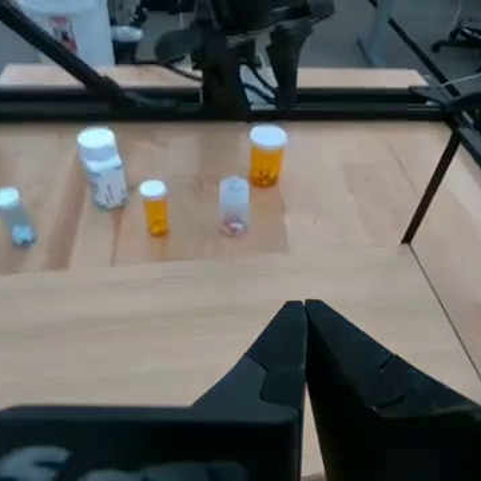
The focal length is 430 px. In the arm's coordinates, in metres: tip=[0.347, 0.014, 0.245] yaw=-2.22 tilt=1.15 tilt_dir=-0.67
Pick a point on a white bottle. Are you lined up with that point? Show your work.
White bottle: at (95, 139)
Spot straight below the gripper: below the picture
Offset right in the picture ≈ -0.182 m
Offset up in the picture ≈ 0.340 m
Picture right, in the arm's axes = (cos(yaw), sin(yaw)) = (cos(-2.22), sin(-2.22)) = (-0.605, -0.797)
Picture up, in the arm's axes = (-sin(yaw), cos(yaw)) = (0.797, -0.605)
Move = offset right * picture right + offset up * picture up = -0.182 * (-0.605, -0.797) + 0.340 * (0.797, -0.605) = (0.381, -0.061) m
New position = tip + move = (0.347, 0.014) + (0.381, -0.061) = (0.728, -0.047) m
Distance to move = sqrt(0.381^2 + (-0.061)^2) = 0.386 m
Lined up (within 0.02 m)? 0.386 >= 0.02, so no
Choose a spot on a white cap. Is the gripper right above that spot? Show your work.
White cap: at (267, 135)
Spot straight below the gripper: below the picture
Offset right in the picture ≈ 0.004 m
Offset up in the picture ≈ 0.396 m
Picture right, in the arm's axes = (cos(yaw), sin(yaw)) = (cos(-2.22), sin(-2.22)) = (-0.605, -0.797)
Picture up, in the arm's axes = (-sin(yaw), cos(yaw)) = (0.797, -0.605)
Move = offset right * picture right + offset up * picture up = 0.004 * (-0.605, -0.797) + 0.396 * (0.797, -0.605) = (0.313, -0.243) m
New position = tip + move = (0.347, 0.014) + (0.313, -0.243) = (0.660, -0.229) m
Distance to move = sqrt(0.313^2 + (-0.243)^2) = 0.396 m
Lined up (within 0.02 m)? 0.396 >= 0.02, so no
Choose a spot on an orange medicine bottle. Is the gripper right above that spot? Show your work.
Orange medicine bottle: at (152, 187)
Spot straight below the gripper: below the picture
Offset right in the picture ≈ -0.114 m
Offset up in the picture ≈ 0.291 m
Picture right, in the arm's axes = (cos(yaw), sin(yaw)) = (cos(-2.22), sin(-2.22)) = (-0.605, -0.797)
Picture up, in the arm's axes = (-sin(yaw), cos(yaw)) = (0.797, -0.605)
Move = offset right * picture right + offset up * picture up = -0.114 * (-0.605, -0.797) + 0.291 * (0.797, -0.605) = (0.301, -0.085) m
New position = tip + move = (0.347, 0.014) + (0.301, -0.085) = (0.648, -0.071) m
Distance to move = sqrt(0.301^2 + (-0.085)^2) = 0.313 m
Lined up (within 0.02 m)? 0.313 >= 0.02, so no
